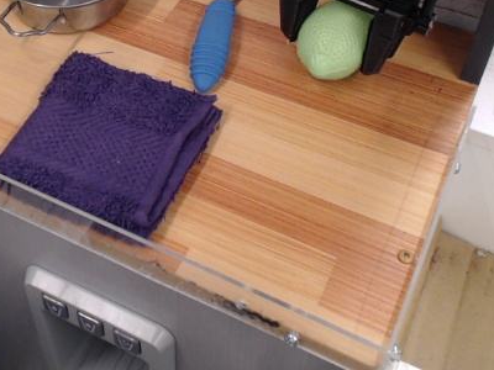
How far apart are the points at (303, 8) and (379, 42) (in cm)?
5.6
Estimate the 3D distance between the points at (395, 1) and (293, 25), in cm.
6.8
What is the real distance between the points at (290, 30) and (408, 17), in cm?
7.7
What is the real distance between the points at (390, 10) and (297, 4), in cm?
6.0
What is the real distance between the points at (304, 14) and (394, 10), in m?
0.07
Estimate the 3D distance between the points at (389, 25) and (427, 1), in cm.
2.4
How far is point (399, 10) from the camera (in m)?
0.42
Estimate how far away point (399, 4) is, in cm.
42.4
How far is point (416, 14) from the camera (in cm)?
42.4
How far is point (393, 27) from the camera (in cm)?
42.4
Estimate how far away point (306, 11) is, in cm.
47.8
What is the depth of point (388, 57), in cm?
44.0
